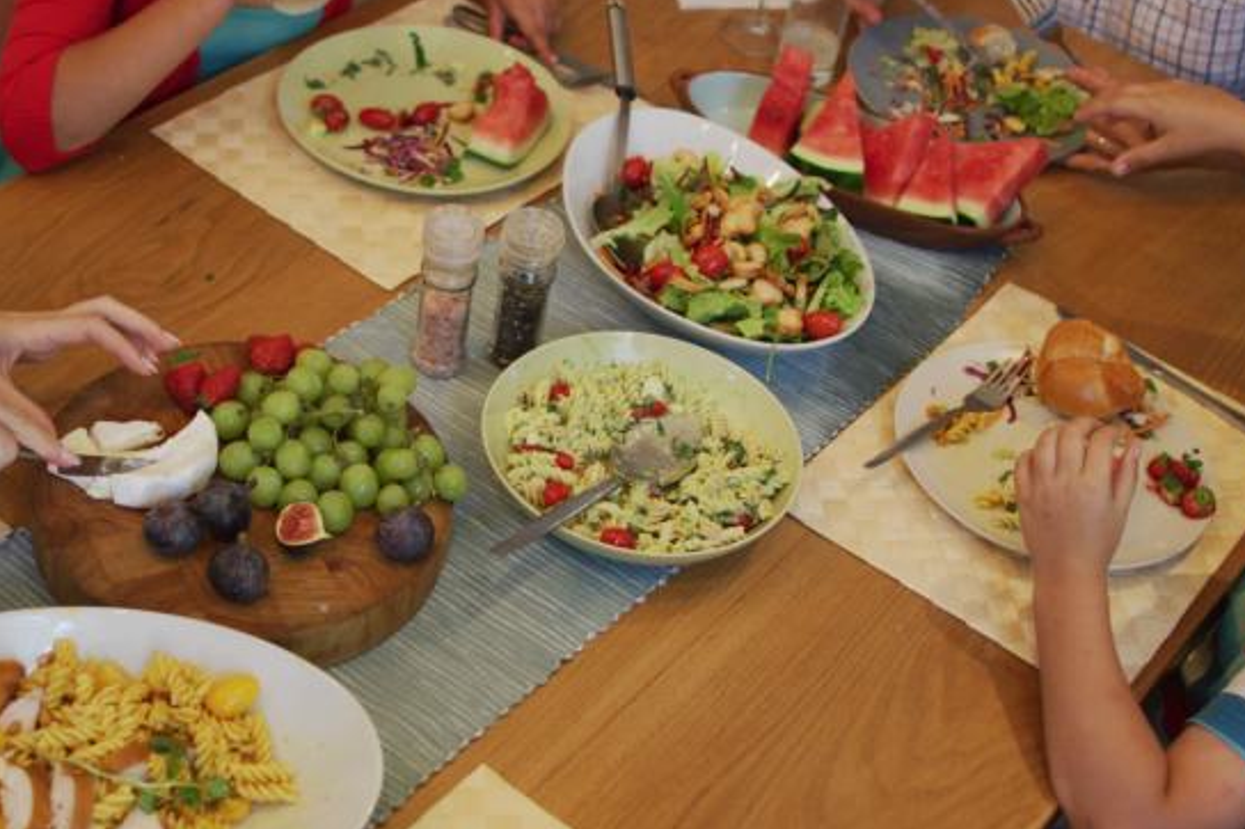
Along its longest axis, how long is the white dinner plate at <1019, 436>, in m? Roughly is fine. Probably 0.28 m.
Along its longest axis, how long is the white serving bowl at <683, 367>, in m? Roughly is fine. Probably 0.26 m.
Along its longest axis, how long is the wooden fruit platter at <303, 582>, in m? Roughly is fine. Probably 0.28 m.
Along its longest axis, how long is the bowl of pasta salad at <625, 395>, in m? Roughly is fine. Probably 0.26 m.
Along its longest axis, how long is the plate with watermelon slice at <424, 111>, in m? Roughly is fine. Probably 0.27 m.
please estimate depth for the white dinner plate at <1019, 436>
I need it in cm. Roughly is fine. Roughly 199 cm from the viewpoint.
